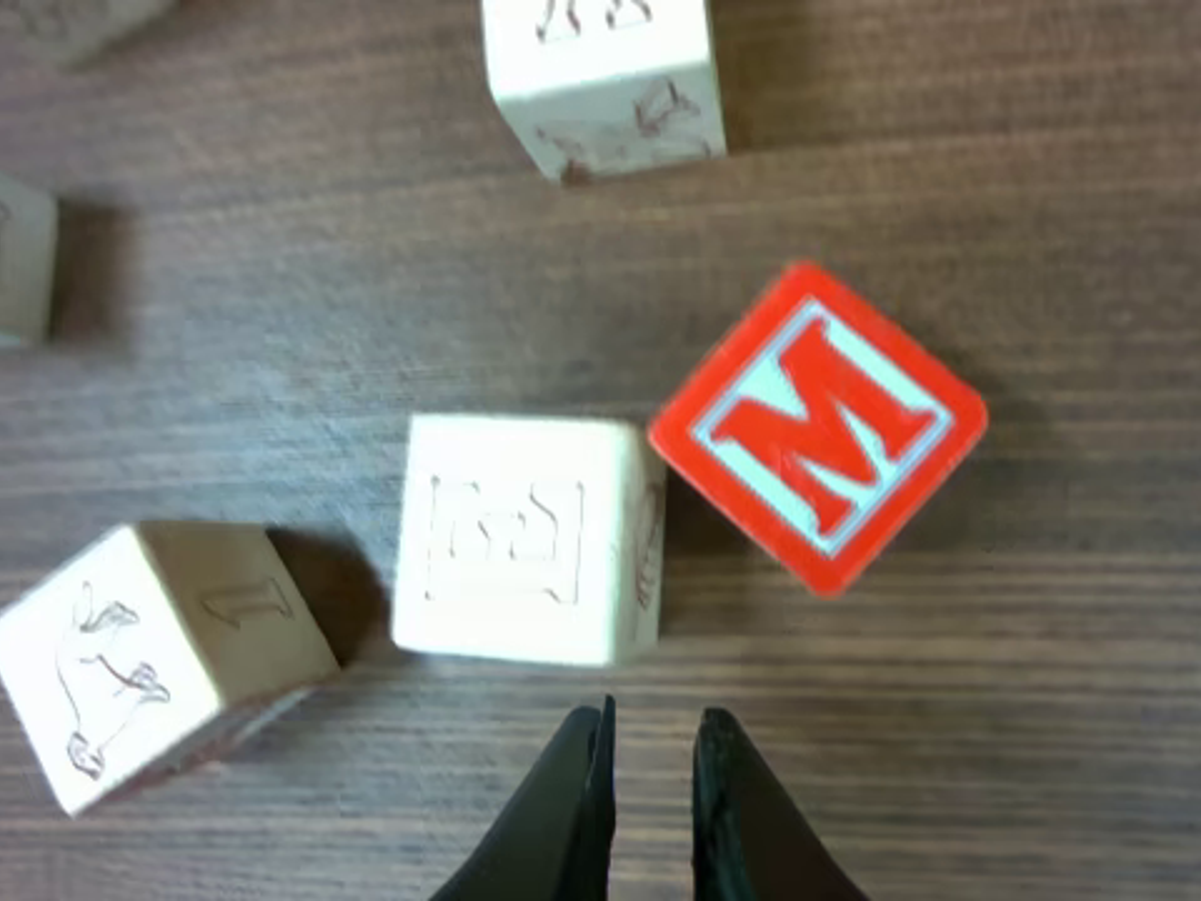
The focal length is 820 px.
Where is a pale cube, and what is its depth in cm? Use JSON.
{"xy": [601, 63], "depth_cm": 10.8}
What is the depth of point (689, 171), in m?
0.136
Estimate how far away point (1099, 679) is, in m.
0.118
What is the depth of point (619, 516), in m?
0.101
